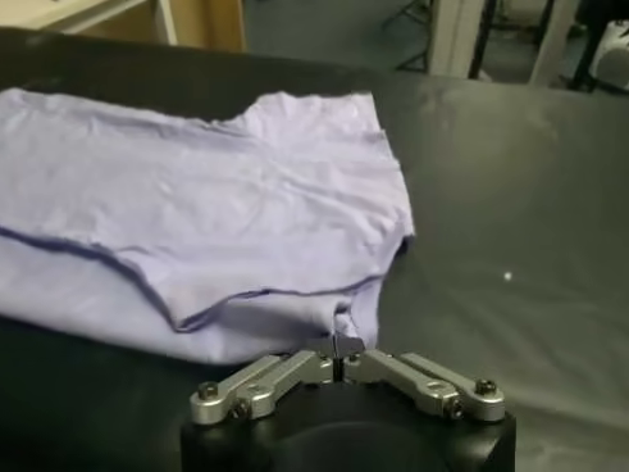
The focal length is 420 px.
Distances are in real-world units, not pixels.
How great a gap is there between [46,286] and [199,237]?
11.8cm

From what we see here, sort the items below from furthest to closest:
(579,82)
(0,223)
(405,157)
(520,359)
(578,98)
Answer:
(579,82) > (578,98) > (405,157) > (0,223) > (520,359)

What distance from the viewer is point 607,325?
0.30 m

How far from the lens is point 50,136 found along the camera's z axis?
478 millimetres

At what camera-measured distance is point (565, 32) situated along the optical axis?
126.8 centimetres

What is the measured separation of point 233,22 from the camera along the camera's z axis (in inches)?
86.17

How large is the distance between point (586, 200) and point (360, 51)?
8.841 ft

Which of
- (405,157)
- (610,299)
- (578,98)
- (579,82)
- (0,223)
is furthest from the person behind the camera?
(579,82)

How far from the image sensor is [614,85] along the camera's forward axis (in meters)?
2.29

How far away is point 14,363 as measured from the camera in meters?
0.29

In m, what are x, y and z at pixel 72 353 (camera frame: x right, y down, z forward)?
(-0.170, 0.082, 0.291)

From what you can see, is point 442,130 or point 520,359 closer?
point 520,359

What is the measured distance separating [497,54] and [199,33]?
188.0cm

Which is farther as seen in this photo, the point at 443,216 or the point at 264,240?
the point at 443,216

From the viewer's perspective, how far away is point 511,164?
450 millimetres

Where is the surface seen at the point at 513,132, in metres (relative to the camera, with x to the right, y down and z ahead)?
(0.234, -0.121, 0.497)

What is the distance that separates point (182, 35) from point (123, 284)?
85.37 inches

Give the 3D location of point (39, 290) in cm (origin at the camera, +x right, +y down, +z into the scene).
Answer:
(-20.7, 4.1, 31.2)

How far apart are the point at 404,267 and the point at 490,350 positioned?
0.09 meters

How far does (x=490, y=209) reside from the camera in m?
0.40

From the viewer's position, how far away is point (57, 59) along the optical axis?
66.5cm

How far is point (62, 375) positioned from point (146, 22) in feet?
4.28

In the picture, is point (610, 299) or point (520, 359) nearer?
point (520, 359)
